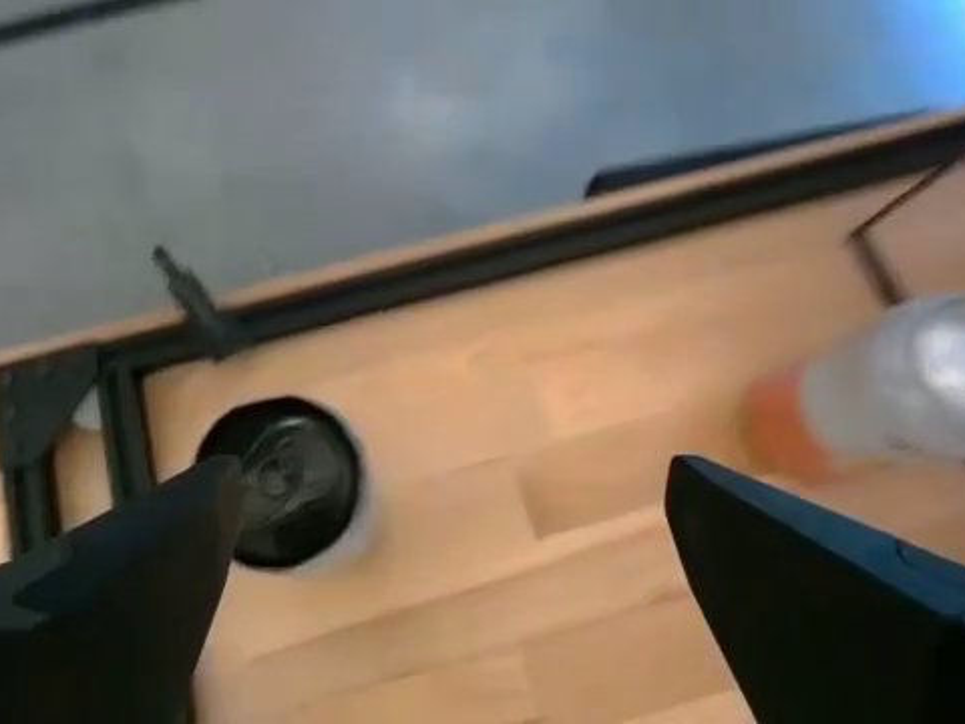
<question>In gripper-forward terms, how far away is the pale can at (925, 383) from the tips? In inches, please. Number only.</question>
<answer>5.2</answer>
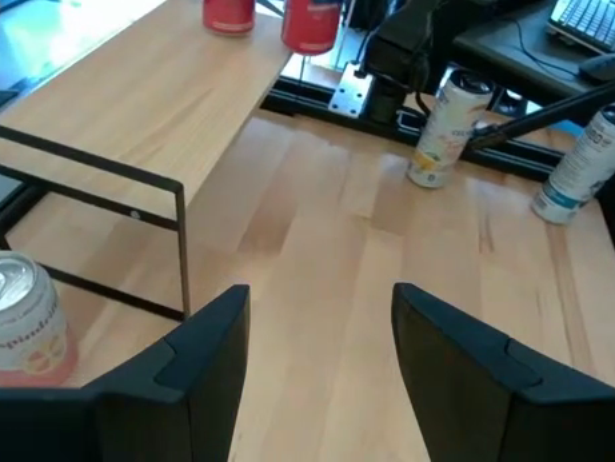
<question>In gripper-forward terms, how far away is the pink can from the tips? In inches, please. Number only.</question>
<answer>5.9</answer>
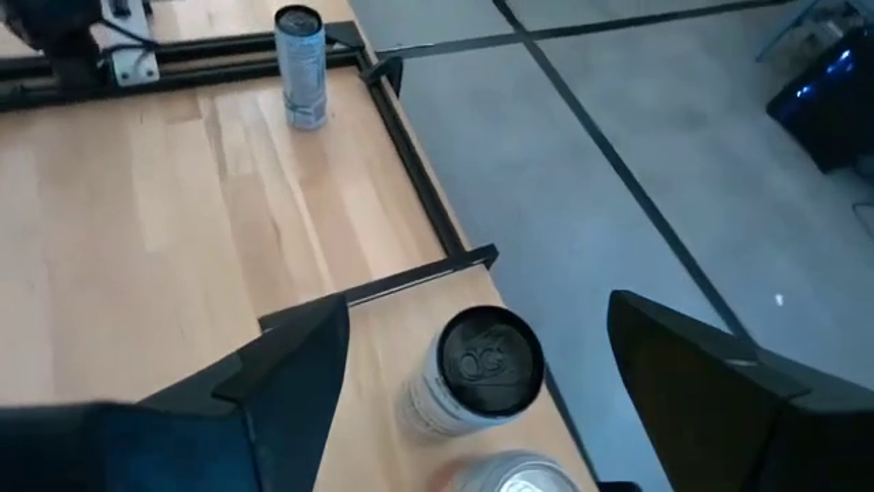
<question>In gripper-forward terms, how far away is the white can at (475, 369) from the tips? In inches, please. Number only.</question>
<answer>3.2</answer>
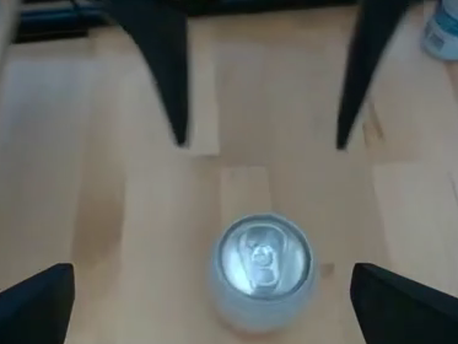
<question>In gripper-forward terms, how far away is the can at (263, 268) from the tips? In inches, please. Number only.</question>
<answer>4.2</answer>
